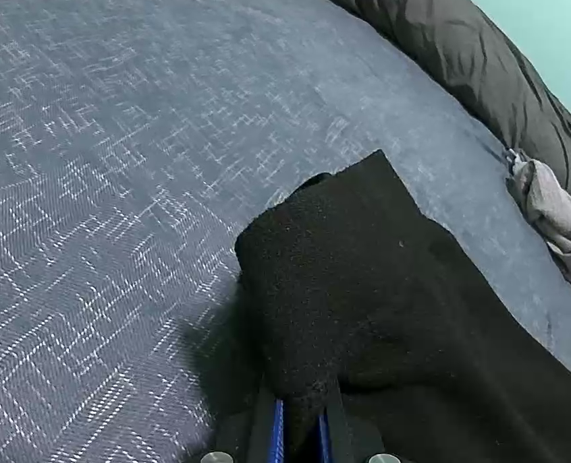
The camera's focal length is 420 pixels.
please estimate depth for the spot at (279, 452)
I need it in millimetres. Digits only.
80

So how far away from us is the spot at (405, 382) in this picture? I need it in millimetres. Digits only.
134

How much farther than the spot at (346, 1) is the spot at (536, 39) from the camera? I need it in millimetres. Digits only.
135

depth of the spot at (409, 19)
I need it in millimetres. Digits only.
732

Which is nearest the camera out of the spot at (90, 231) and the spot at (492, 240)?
spot at (90, 231)

